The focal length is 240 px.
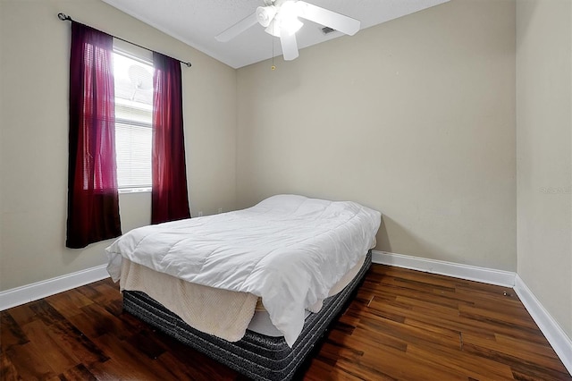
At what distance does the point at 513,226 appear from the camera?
217 centimetres

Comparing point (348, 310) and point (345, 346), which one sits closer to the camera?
point (345, 346)

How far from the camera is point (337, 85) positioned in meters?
2.99

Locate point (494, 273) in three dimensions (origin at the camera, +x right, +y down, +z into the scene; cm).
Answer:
(191, 76, 223)

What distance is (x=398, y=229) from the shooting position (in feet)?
8.77

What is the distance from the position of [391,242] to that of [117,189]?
2.95 m

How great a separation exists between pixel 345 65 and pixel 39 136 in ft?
10.1

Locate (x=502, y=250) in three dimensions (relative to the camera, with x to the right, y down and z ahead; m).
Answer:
(1.97, 0.55, 2.21)

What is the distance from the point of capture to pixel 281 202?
296 cm

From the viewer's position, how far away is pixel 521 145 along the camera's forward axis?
80.0 inches

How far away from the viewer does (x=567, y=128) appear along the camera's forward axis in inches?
53.3

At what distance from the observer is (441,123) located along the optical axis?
2430mm

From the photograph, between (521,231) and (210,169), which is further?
(210,169)

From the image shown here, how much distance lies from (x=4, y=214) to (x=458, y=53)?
4.11 meters

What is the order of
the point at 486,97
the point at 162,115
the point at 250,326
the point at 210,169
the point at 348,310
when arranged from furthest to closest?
1. the point at 210,169
2. the point at 162,115
3. the point at 486,97
4. the point at 348,310
5. the point at 250,326

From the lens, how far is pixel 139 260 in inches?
60.5

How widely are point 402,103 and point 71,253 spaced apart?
3.55 m

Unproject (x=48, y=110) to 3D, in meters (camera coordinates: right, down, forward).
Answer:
(-1.98, -0.67, 2.03)

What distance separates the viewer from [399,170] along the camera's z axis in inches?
104

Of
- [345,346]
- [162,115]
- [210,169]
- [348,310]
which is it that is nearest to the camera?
[345,346]

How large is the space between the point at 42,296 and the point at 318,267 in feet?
7.59

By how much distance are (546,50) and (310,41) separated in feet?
7.34

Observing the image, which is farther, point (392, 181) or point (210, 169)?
point (210, 169)
